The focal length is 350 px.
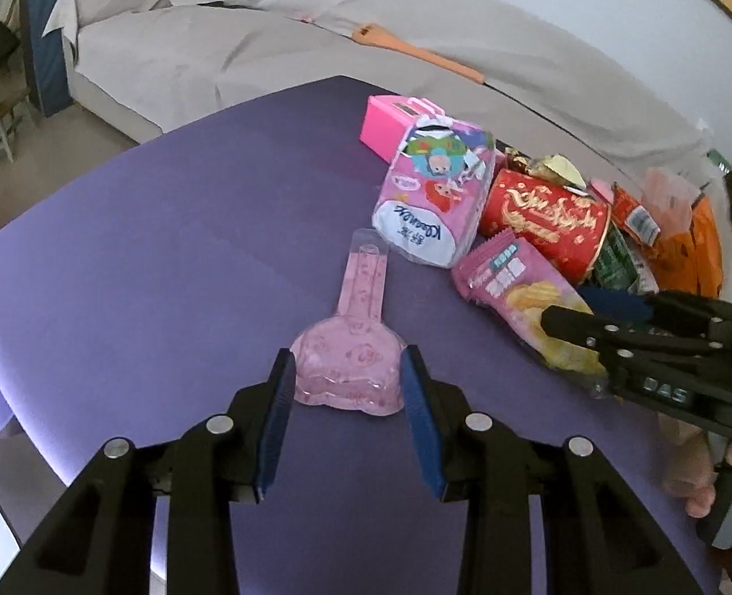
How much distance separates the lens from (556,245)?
20.2cm

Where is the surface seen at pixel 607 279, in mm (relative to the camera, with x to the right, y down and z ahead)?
(190, -11, 227)

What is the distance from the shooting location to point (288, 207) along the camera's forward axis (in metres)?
0.207

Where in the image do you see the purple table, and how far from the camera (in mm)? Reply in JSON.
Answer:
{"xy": [149, 263], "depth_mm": 152}

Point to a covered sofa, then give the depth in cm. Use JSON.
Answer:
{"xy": [292, 41], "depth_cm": 71.2}

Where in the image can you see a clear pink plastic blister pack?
(349, 362)

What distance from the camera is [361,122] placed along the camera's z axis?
1.080 feet

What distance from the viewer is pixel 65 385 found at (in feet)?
0.332

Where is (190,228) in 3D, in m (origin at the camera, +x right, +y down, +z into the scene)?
(-0.097, -0.037, 0.174)

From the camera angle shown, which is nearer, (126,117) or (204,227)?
(204,227)

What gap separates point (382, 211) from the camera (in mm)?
201

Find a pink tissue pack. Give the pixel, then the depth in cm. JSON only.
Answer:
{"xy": [435, 195], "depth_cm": 21.0}

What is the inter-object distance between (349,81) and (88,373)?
47.9 cm

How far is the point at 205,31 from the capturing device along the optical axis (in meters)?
0.663

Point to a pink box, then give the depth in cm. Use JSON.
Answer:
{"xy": [388, 121], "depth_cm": 26.3}

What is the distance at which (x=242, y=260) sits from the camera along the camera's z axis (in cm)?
17.0

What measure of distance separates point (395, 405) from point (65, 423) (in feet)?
0.443

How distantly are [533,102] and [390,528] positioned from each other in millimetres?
1047

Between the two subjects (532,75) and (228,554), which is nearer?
(228,554)

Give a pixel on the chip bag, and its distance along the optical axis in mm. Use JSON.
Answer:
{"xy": [520, 303], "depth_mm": 189}

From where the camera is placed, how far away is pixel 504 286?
0.635 ft

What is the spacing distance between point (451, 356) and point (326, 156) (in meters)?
0.185

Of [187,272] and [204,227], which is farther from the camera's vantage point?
[204,227]
